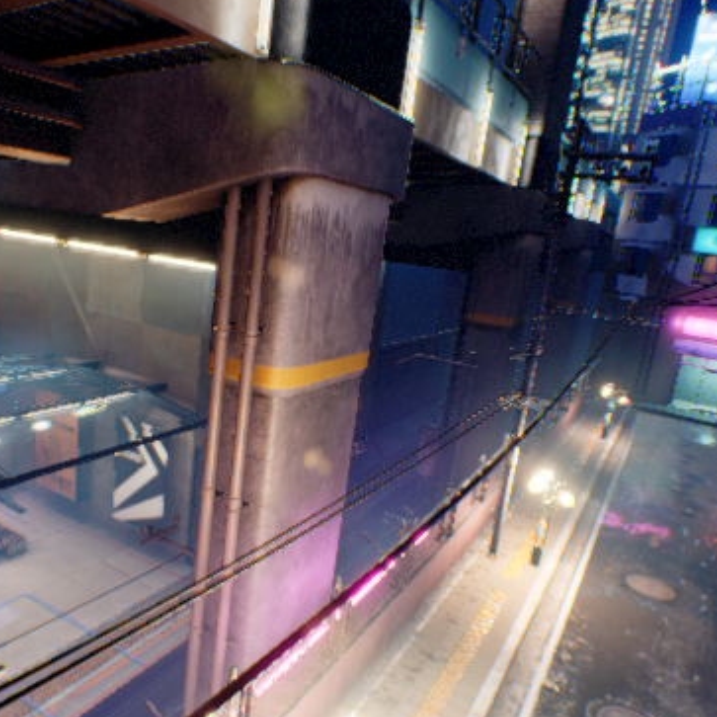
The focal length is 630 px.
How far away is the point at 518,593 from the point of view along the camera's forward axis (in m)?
14.1

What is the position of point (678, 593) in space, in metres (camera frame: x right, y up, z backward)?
(7.58, -5.67, -15.70)

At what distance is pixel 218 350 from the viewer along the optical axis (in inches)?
376

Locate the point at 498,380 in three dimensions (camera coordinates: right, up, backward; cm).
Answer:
(479, -80, -2263)

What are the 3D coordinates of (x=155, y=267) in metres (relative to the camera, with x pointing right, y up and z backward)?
(-7.62, 3.35, -22.97)

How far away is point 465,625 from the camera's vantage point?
493 inches

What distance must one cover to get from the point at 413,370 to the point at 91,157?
4069 cm

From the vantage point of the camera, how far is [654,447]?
1129 inches

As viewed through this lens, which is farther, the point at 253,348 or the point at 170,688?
the point at 170,688

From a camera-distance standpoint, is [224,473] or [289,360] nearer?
[289,360]

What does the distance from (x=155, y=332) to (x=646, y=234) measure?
28.0 metres

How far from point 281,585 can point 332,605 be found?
9.06m

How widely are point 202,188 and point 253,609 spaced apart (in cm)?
680

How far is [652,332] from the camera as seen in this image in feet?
121

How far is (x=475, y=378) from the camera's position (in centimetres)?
2261

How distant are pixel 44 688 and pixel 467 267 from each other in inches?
741

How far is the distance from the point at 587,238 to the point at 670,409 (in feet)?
35.5

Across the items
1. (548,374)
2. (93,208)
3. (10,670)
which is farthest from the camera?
(548,374)

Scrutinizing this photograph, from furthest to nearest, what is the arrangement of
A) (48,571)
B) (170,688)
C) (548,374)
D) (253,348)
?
(548,374)
(48,571)
(170,688)
(253,348)

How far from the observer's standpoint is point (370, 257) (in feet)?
36.9

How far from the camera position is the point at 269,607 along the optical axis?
10.6 m

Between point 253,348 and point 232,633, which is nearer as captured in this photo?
point 253,348

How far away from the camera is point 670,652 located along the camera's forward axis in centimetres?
1315
